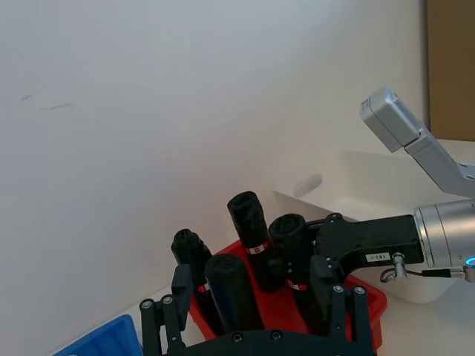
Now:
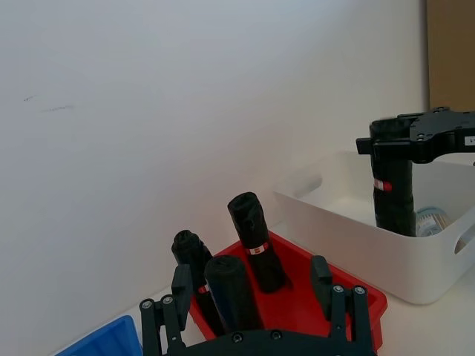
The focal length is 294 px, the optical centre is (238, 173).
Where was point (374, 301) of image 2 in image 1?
[374, 301]
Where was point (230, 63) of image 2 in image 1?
[230, 62]
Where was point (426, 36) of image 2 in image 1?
[426, 35]
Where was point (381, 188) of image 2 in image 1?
moved
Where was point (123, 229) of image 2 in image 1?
[122, 228]
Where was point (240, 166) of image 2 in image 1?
[240, 165]
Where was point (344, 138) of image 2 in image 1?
[343, 138]
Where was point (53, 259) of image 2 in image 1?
[52, 259]
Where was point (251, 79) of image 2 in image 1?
[251, 78]
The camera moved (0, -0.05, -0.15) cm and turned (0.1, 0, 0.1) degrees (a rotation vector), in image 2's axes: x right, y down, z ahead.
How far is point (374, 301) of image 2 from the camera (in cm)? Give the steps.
In image 1: (374, 301)
Lens distortion: small
With the camera's turn undone = (374, 301) rotated by (-0.1, 0, -0.1) degrees = (374, 301)
Disparity in x = 374 - 374 = 0 px, too small to triangulate
Estimated depth ≈ 31.6 cm
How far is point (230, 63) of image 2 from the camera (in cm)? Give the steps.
In image 1: (230, 62)
Lens distortion: small
With the camera's turn undone = (230, 62) rotated by (-0.1, 0, -0.1) degrees = (230, 63)
Disparity in x = 230 - 230 = 0 px, too small to triangulate
Estimated depth ≈ 52.7 cm
